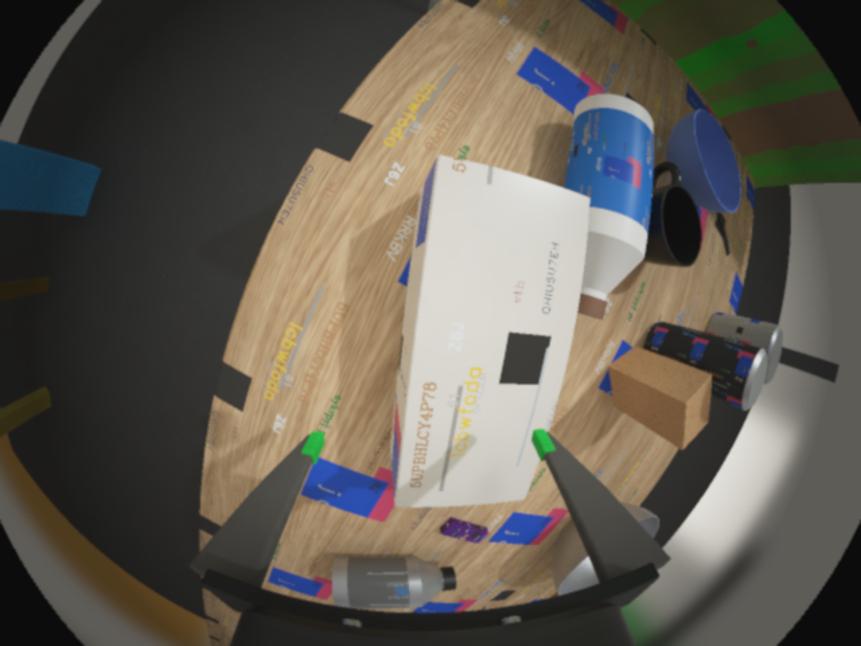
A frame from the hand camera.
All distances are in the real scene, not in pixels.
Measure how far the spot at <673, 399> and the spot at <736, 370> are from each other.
0.063 m
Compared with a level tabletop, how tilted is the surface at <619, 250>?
35°
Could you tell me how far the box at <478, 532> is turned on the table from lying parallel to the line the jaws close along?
35°
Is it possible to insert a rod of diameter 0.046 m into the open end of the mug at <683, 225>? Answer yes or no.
yes
